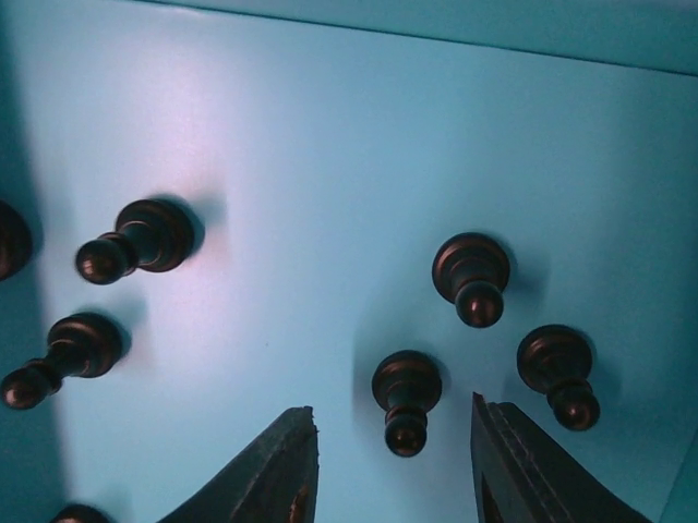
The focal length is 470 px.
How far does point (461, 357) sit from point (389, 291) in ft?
0.07

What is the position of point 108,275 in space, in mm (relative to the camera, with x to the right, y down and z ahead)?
(-42, 2, 86)

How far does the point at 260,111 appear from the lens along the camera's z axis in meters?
0.09

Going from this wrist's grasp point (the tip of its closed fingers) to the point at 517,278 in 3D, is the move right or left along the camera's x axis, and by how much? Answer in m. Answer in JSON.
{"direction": "right", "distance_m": 0.024}

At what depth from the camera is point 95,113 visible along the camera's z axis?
0.327 feet

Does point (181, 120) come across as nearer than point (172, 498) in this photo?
Yes

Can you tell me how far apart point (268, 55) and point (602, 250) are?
76 mm

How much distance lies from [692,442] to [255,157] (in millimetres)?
118

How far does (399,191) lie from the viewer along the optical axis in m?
0.09

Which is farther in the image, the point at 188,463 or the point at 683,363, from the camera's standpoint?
the point at 188,463

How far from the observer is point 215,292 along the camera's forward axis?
108 millimetres

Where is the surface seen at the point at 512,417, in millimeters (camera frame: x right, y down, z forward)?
(29, 28, 80)

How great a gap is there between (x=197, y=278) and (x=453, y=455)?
74mm

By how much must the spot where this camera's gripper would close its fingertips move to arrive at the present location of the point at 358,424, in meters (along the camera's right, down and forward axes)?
(-0.009, 0.005, 0.020)

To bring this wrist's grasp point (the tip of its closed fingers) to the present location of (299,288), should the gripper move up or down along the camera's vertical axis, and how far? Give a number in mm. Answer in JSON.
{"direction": "up", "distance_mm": 29}

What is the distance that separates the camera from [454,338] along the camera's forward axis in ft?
0.34

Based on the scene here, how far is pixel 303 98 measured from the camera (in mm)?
92

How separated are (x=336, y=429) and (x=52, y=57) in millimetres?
100

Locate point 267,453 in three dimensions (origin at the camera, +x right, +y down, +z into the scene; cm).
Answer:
(-1.2, 2.9, 7.2)

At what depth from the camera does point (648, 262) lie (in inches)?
3.54

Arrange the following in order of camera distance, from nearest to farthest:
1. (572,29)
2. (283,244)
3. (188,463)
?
(572,29) → (283,244) → (188,463)

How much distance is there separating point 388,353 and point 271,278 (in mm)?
31

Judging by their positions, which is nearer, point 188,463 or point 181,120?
point 181,120

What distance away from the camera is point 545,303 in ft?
0.32

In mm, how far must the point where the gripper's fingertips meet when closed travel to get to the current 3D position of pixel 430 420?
18

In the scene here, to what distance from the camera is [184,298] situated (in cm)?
11.0

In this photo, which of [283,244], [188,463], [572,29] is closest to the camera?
[572,29]
